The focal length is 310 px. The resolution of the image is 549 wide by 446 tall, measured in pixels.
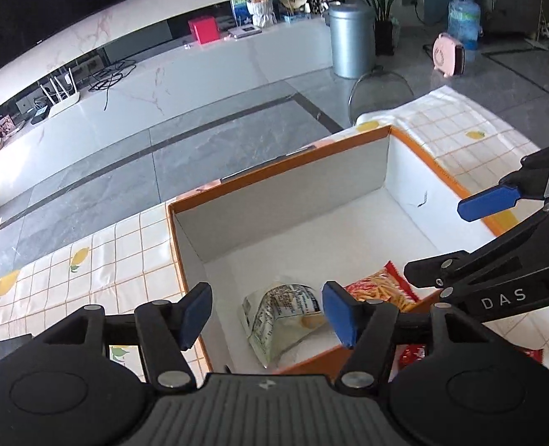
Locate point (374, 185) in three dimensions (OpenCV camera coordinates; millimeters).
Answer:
(143, -53, 425)

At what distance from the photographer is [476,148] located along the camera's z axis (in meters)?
0.475

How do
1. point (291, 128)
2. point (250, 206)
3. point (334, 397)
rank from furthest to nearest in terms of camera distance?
point (291, 128) > point (250, 206) > point (334, 397)

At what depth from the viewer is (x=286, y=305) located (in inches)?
11.13

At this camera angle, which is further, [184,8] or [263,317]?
[184,8]

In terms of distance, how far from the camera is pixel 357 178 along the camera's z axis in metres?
0.402

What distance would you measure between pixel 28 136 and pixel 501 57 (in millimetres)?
3238

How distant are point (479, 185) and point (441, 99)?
0.942 ft

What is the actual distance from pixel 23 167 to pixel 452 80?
99.46 inches

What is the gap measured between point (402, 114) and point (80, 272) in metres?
0.664

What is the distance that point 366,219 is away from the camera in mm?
407

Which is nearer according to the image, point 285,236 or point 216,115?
point 285,236

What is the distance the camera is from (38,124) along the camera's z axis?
1230 mm

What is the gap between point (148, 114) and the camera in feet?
4.880

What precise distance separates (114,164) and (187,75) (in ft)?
1.925

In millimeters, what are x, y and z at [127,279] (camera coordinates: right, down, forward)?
(-208, 81, 404)

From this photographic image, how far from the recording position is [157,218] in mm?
474

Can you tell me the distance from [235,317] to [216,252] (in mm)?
95

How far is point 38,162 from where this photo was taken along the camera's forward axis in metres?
1.344

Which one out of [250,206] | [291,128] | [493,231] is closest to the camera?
[493,231]

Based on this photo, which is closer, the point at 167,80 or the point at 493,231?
the point at 493,231

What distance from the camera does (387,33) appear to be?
1677 mm

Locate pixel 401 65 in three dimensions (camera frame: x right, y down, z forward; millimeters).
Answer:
(794, -975, 1643)
